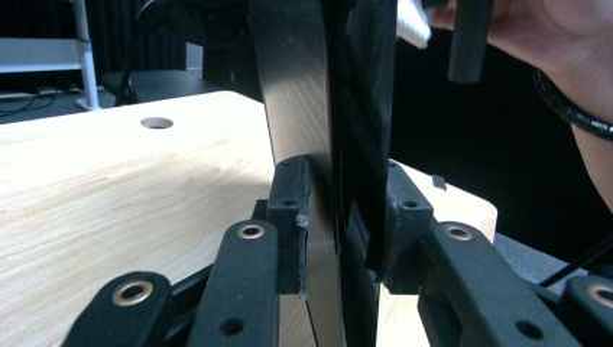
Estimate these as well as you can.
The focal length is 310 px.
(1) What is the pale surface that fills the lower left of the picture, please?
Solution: A light wood-look tabletop.
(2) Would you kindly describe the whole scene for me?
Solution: A black two-jaw gripper is closed around a long, dark, flat-sided object with a greyish face, above a light wood-look tabletop. A person's hand with a dark band at the wrist reaches in from the upper right. Behind the table are a dark backdrop, a grey floor and some white furniture at the left.
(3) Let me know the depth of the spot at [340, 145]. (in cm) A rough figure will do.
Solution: 8 cm.
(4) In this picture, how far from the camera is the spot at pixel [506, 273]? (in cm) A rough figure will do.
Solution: 6 cm.
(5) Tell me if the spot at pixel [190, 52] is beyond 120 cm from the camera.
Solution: Yes.
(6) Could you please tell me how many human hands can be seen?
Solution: One, partly in view.
